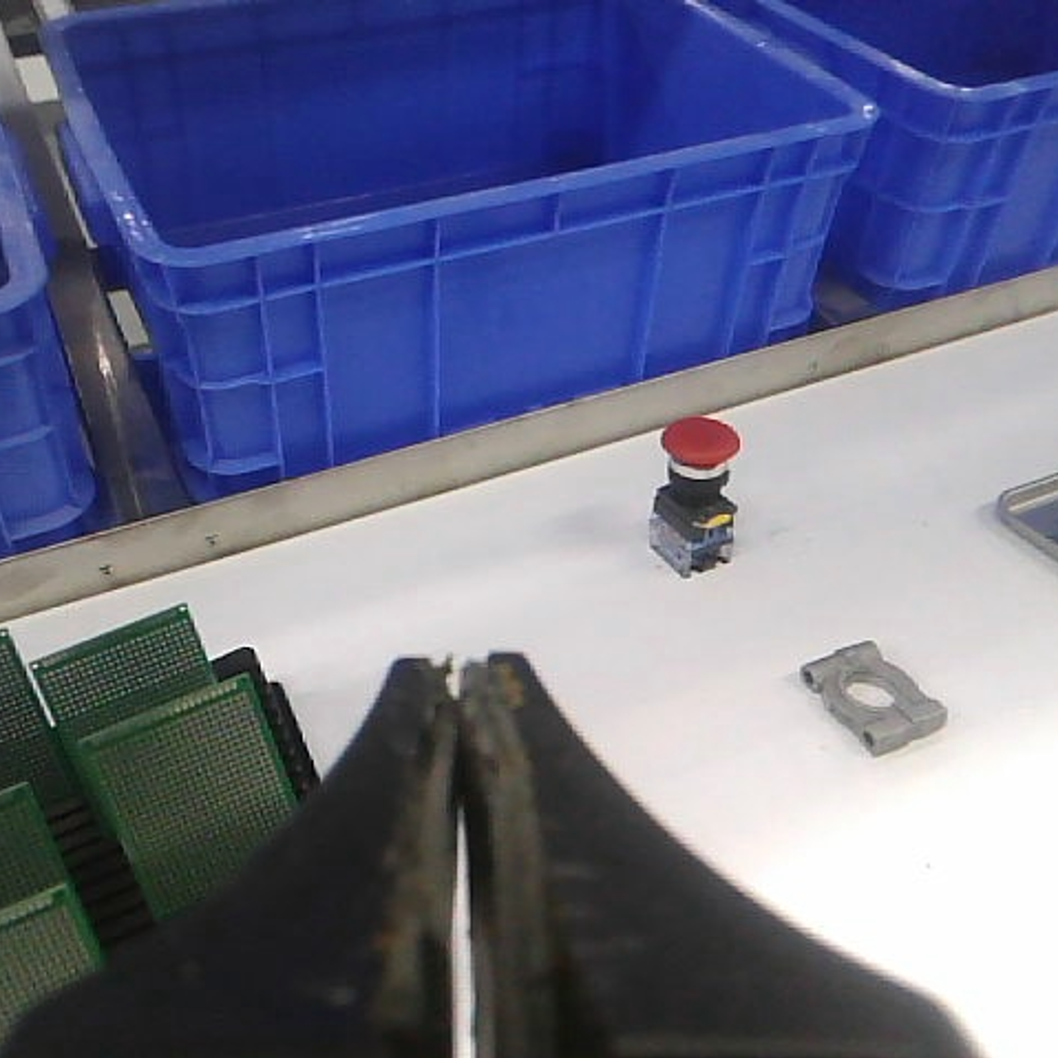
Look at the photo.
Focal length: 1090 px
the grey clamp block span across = 5.2 cm
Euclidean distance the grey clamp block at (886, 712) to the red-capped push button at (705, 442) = 14.5 cm
